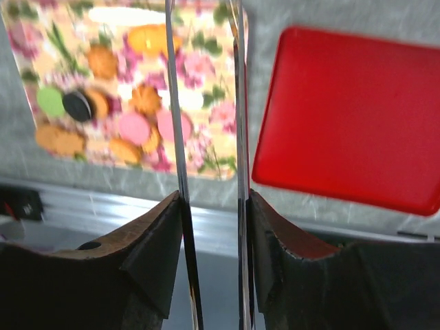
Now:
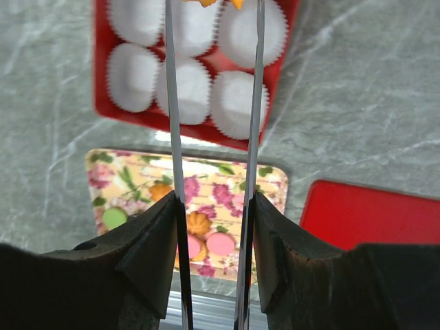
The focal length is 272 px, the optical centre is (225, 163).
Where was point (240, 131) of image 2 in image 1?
out of view
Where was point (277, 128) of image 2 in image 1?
out of view
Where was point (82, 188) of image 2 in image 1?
[9, 61]
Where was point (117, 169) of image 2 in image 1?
[45, 28]
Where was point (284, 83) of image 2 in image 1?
out of view
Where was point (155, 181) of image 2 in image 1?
[92, 44]
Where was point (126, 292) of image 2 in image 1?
on the gripper
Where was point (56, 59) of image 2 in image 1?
out of view
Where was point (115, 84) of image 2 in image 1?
out of view
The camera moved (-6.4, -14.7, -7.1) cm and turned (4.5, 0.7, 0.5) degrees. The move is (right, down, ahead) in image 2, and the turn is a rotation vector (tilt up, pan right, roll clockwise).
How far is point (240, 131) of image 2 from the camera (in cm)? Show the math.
Same point in image 1: out of view, so can't triangulate
Depth by eye ≈ 34.4 cm
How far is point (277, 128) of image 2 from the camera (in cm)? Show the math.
Same point in image 1: out of view, so can't triangulate
Depth by eye ≈ 35.2 cm
